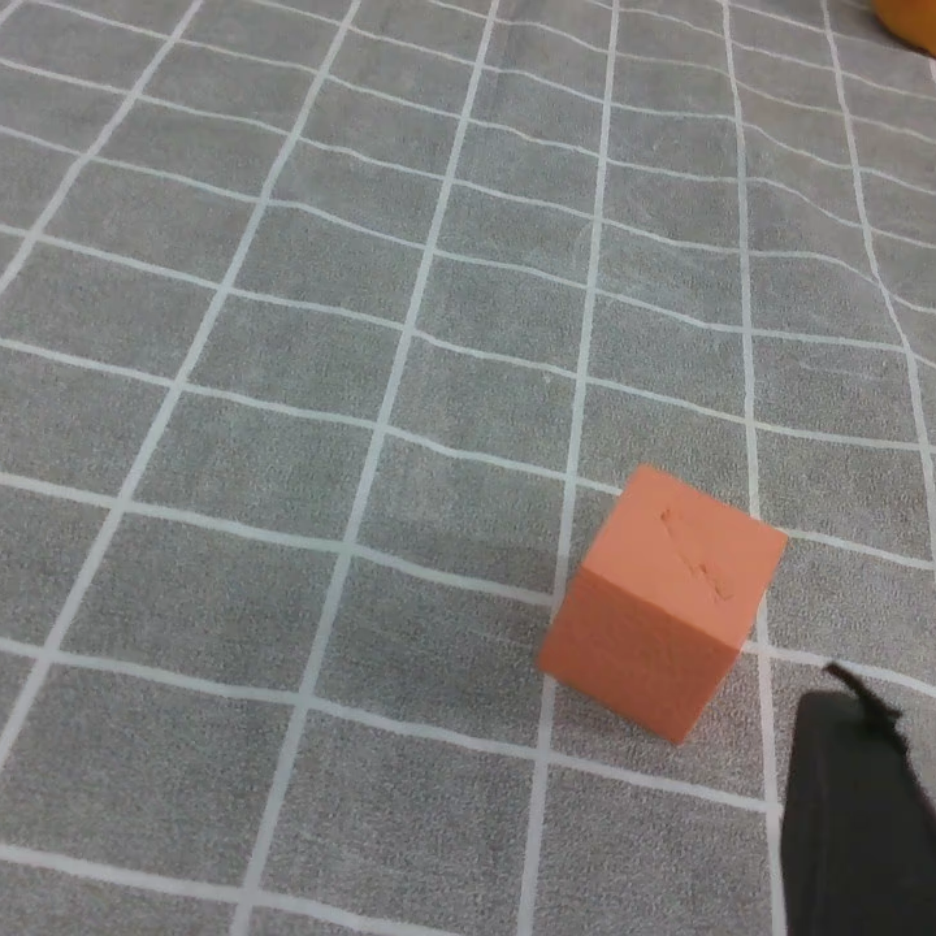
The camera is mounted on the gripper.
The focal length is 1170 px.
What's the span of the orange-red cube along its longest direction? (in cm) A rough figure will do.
5 cm.
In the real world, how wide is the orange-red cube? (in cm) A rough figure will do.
3 cm.
